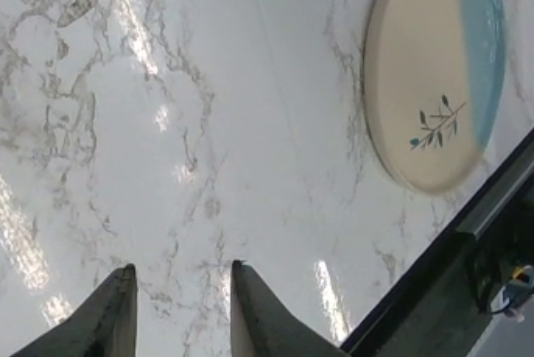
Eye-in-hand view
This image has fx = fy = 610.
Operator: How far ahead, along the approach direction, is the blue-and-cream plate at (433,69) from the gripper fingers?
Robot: Estimated 12.2 in.
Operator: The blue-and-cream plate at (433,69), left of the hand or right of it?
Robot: Should be right.
